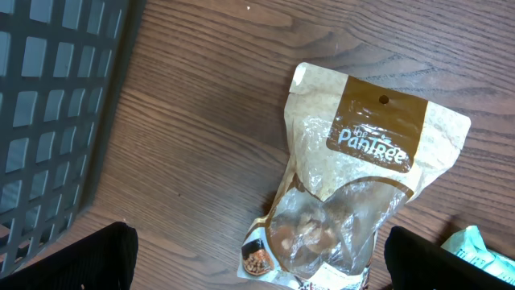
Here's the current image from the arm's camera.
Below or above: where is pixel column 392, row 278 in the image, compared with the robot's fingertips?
Pixel column 392, row 278 appears below the robot's fingertips in the image.

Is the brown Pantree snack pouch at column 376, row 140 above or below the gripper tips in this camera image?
In the camera image, the brown Pantree snack pouch at column 376, row 140 is above the gripper tips.

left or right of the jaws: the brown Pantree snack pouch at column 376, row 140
Right, that's it.

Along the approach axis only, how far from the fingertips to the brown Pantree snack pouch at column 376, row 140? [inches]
I'd say 4.8 in.

